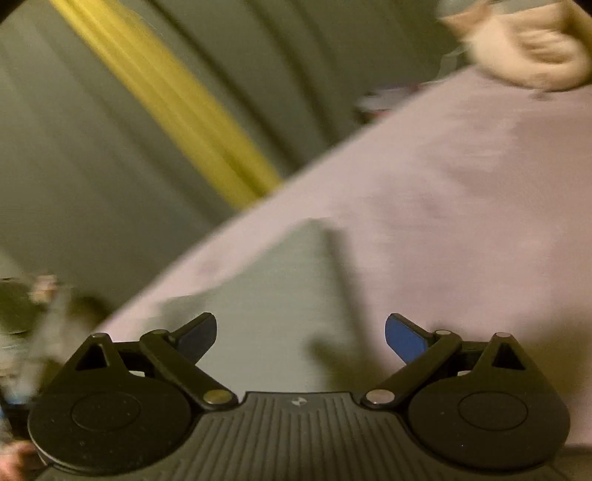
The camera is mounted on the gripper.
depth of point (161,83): 84.1 cm.
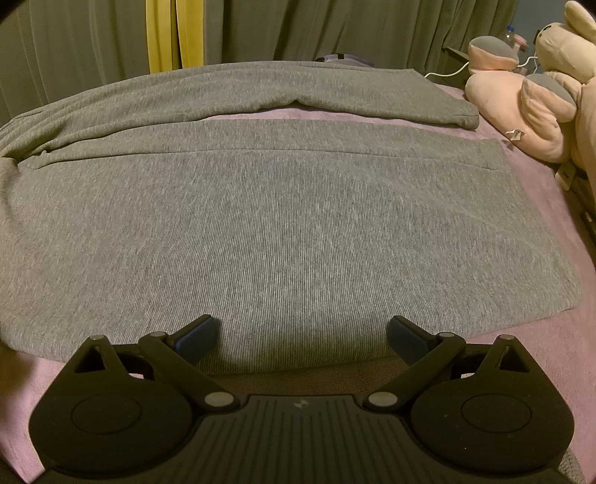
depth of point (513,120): 30.6 cm.
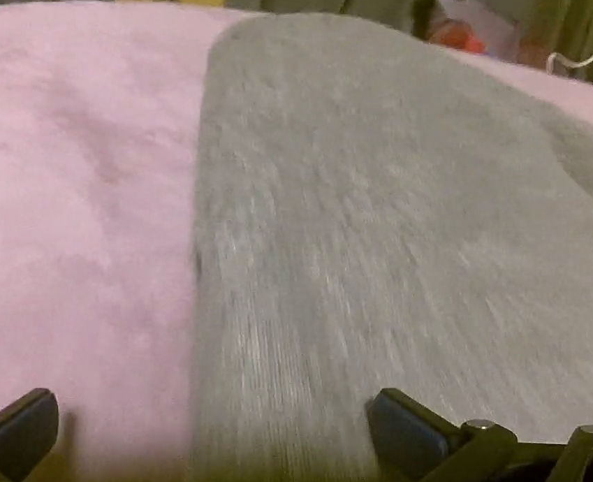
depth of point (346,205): 20.6 cm.
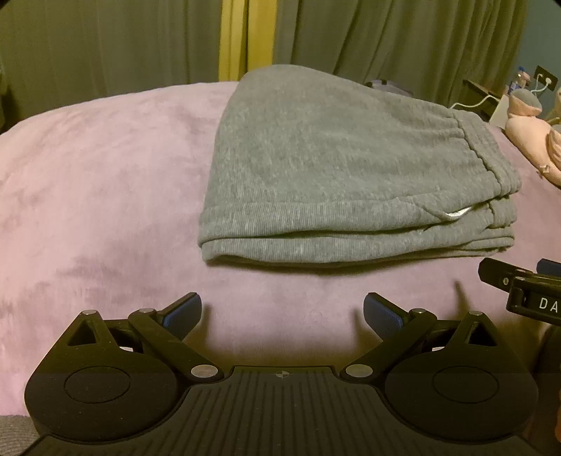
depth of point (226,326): 15.4 cm.
